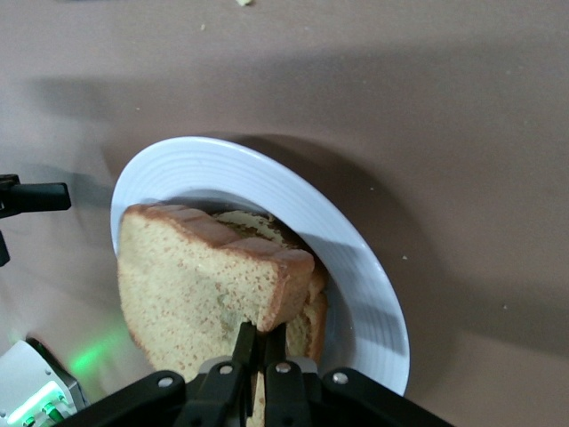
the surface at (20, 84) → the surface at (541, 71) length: 374 mm
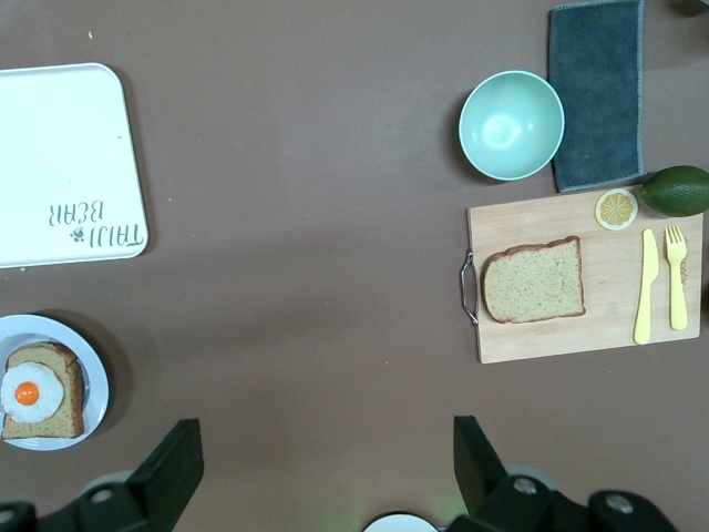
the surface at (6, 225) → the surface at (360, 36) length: 575 mm
